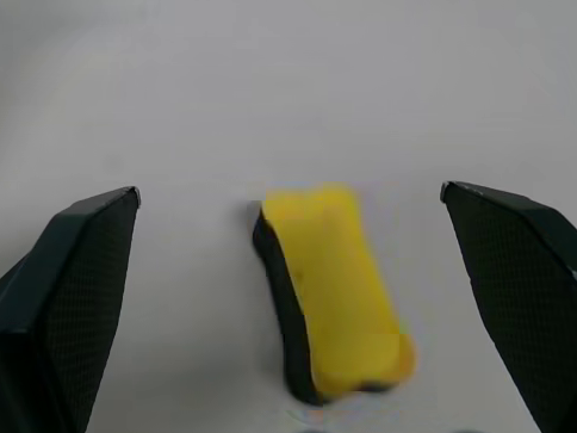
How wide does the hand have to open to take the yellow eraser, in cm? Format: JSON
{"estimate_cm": 3.7}

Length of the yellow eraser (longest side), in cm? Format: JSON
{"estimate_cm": 6.7}

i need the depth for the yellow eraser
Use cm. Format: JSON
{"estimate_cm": 14.1}

